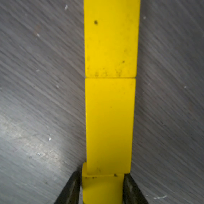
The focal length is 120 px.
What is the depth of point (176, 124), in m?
0.093
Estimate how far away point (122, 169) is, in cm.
8.0
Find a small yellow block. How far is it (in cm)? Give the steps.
Location: (101, 194)
Edges: (82, 187), (122, 190)
Apparent size = sqrt((122 - 82)^2 + (190 - 187)^2) = 40 px
Physical size ≈ 2.7 cm
Distance = focal length * physical size / apparent size = 120 * 2.7 / 40 = 8.1 cm
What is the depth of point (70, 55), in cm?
7.9
